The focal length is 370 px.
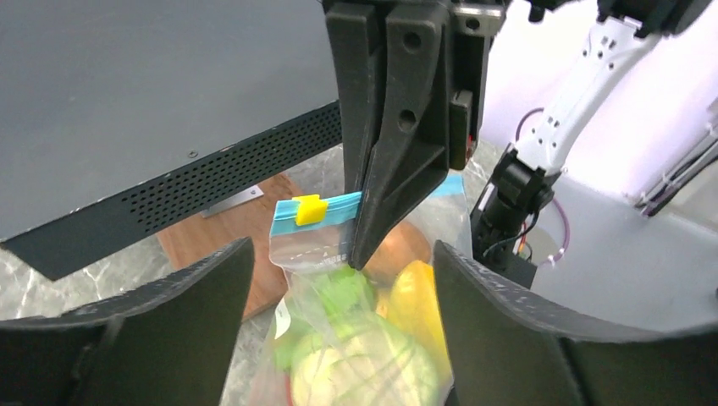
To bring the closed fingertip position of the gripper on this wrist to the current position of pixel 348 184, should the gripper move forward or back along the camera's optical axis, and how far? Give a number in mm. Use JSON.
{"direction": "forward", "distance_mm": 35}

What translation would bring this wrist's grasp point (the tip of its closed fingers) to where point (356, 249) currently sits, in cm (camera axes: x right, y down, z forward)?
(0.5, 0.5, 3.6)

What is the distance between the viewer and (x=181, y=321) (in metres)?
0.09

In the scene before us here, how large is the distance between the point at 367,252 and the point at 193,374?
10.7 cm

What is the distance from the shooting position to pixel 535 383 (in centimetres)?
6.4

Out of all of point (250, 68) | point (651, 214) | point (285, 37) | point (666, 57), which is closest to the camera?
point (250, 68)

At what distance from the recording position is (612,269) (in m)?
0.61

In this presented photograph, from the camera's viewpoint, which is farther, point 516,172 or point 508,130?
point 508,130

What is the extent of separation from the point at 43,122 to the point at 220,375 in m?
0.21

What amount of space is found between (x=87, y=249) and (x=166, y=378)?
165 millimetres

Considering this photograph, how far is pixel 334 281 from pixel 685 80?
2.488 feet

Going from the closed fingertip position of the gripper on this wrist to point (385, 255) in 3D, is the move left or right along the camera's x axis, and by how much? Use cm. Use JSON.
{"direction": "right", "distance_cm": 2.3}

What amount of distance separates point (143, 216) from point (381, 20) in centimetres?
17.1

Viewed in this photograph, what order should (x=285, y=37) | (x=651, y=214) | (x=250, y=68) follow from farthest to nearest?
(x=651, y=214)
(x=285, y=37)
(x=250, y=68)

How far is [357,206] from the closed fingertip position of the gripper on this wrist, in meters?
0.04

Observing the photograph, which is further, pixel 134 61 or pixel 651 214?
pixel 651 214

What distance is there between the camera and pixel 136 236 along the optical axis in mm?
221

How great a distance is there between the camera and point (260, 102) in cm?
24.3

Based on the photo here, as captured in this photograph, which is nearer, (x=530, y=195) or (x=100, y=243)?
(x=100, y=243)

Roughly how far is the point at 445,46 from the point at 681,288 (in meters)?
0.71

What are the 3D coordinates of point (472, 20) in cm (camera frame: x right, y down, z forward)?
(4.6, -7.5, 14.7)

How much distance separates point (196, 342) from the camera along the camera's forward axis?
96 mm

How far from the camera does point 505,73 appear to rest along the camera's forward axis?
0.76 m

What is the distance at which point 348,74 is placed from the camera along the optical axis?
0.547ft

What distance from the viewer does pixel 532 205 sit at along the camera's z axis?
1.783 ft

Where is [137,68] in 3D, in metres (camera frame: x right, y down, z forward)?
(-0.159, -0.098, 0.261)

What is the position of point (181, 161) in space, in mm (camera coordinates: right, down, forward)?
(-101, -25, 208)
